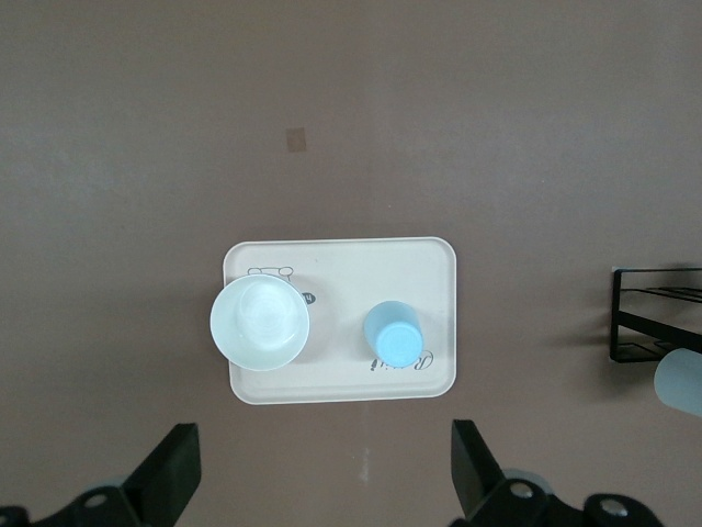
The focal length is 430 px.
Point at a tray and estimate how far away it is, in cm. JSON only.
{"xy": [342, 277], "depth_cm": 56.8}
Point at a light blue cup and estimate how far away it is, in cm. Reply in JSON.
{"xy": [391, 324], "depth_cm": 49.0}
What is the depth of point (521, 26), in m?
0.542
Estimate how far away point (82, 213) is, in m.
0.546
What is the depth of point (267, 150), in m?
0.546
